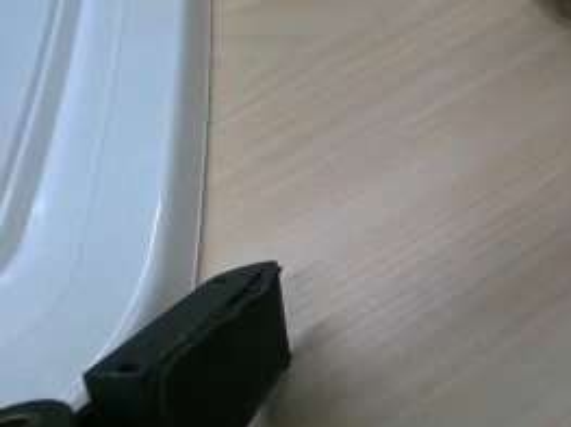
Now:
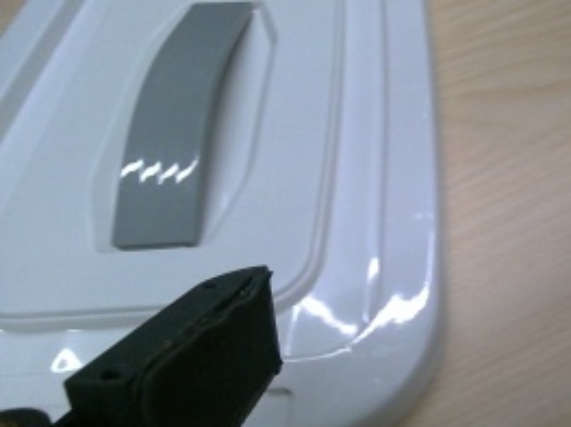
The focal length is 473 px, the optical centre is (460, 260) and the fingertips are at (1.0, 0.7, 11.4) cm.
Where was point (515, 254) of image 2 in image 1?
[297, 192]
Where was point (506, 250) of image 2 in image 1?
[286, 189]
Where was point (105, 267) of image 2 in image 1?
out of view
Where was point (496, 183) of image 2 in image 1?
[278, 108]
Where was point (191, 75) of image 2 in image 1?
out of view
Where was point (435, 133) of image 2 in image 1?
[192, 54]
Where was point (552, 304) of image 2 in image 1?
[342, 248]
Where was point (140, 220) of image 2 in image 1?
out of view
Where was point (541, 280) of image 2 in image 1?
[329, 220]
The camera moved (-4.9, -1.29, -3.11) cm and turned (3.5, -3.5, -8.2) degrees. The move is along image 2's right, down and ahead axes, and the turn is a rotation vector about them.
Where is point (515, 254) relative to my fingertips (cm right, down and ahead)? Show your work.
Match in image 1: (297, 192)
Lens distortion: small
Without the rotation = (297, 192) rotated by (-3.5, 3.5, 8.2) degrees = (339, 202)
Disparity in x = 339 − 515 = -176 px
Pixels from centre = 339 − 460 = -121 px
Depth = (focal length × move right − pixels from centre × move ahead) / disparity = (473 × (-4.9) − (-121) × (-3.11)) / (-176) = (-2317.7 − 376.31) / (-176) = -2694.01 / (-176) = 15.3 cm
Right of the camera = (x − centre x) × depth / focal length = (515 − 460) × 15.3 / 473 = 1.8 cm
Down from the camera = (y − centre y) × depth / focal length = (254 − 260) × 15.3 / 473 = -0.2 cm
Offset = (right, down, depth) − fingertips = (1.8, -0.2, 15.3) − (1.0, 0.7, 11.4) = (0.8, -0.9, 3.9) cm
Would closing now pinch that exact spot? no
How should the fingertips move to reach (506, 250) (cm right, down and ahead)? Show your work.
Match in image 1: (286, 189)
Lens distortion: small
Without the rotation = (286, 189) rotated by (-3.5, 3.5, 8.2) degrees = (329, 198)
Disparity in x = 329 − 506 = -177 px
Pixels from centre = 329 − 460 = -131 px
Depth = (focal length × move right − pixels from centre × move ahead) / disparity = (473 × (-4.9) − (-131) × (-3.11)) / (-177) = (-2317.7 − 407.41) / (-177) = -2725.11 / (-177) = 15.4 cm
Right of the camera = (x − centre x) × depth / focal length = (506 − 460) × 15.4 / 473 = 1.5 cm
Down from the camera = (y − centre y) × depth / focal length = (250 − 260) × 15.4 / 473 = -0.3 cm
Offset = (right, down, depth) − fingertips = (1.5, -0.3, 15.4) − (1.0, 0.7, 11.4) = (0.5, -1.0, 4.0) cm
Would closing now pinch that exact spot? no
